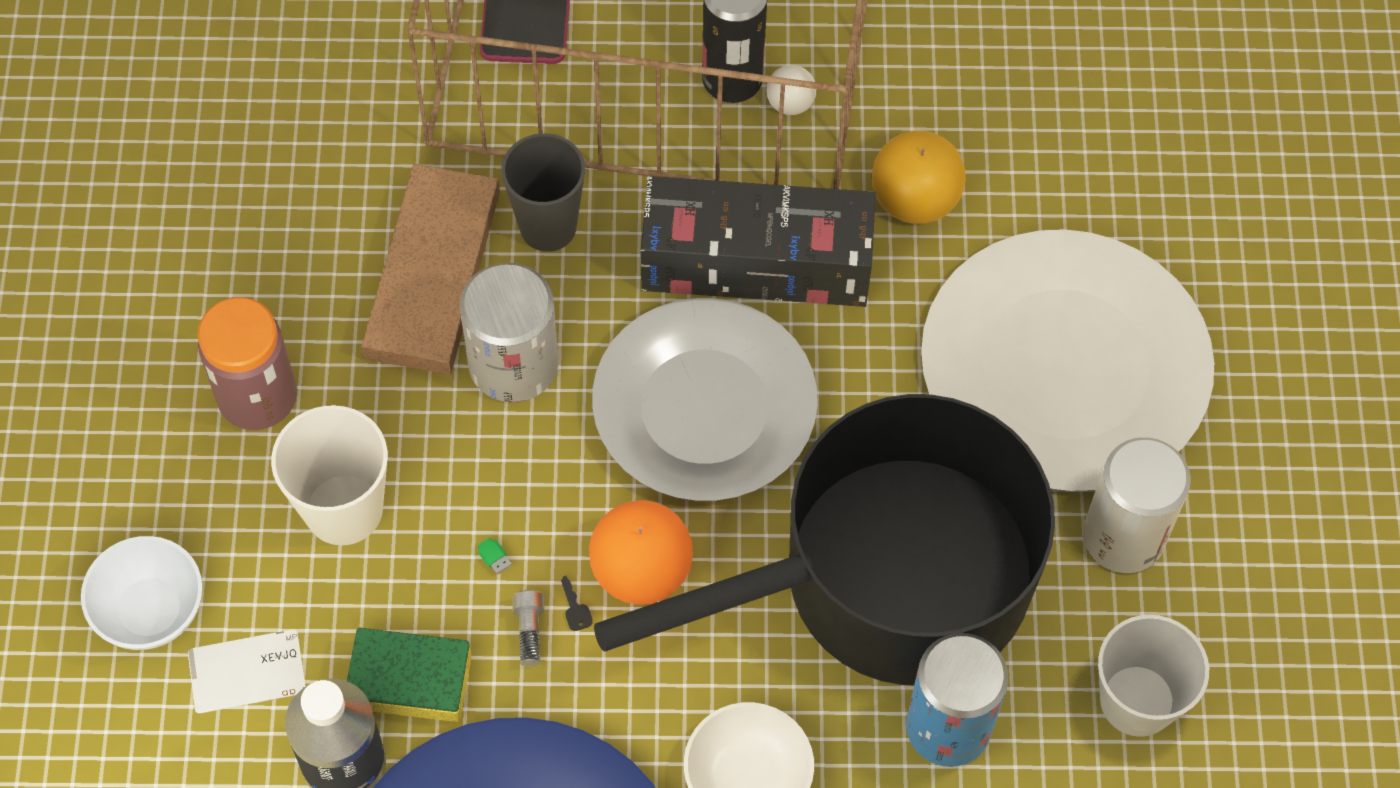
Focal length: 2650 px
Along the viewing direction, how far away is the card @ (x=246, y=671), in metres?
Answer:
2.06 m
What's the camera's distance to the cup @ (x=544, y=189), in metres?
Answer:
2.23 m
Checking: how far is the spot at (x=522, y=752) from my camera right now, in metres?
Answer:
2.02 m
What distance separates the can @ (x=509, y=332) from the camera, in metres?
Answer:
2.07 m
